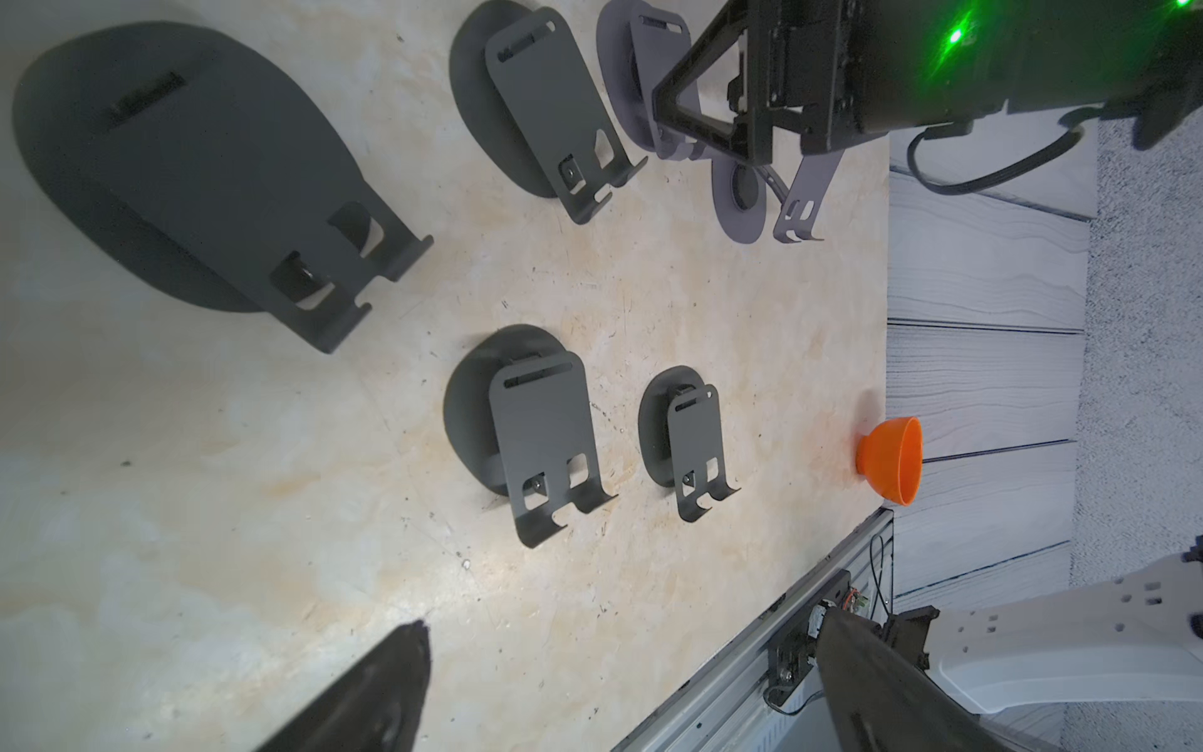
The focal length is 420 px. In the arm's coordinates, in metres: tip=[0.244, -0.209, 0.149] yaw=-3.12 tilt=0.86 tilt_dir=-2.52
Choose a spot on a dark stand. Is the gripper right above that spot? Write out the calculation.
Dark stand: at (197, 175)
Going straight down, the gripper lands at: (413, 512)
Error right in the picture ~ -0.067 m
Error up in the picture ~ 0.113 m
Picture right, in the arm's axes = (cos(yaw), sin(yaw)) = (cos(-3.12), sin(-3.12)) = (-1.000, -0.022)
Picture up, in the arm's axes = (-sin(yaw), cos(yaw)) = (0.022, -1.000)
Move = error right * picture right + error up * picture up = -0.067 * (-1.000, -0.022) + 0.113 * (0.022, -1.000) = (0.069, -0.112) m
New position = tip + move = (0.244, -0.209) + (0.069, -0.112) = (0.313, -0.321) m
Length of the move = sqrt(0.069**2 + (-0.112)**2) = 0.132 m
Lined up (within 0.02 m)? 0.132 >= 0.02, so no
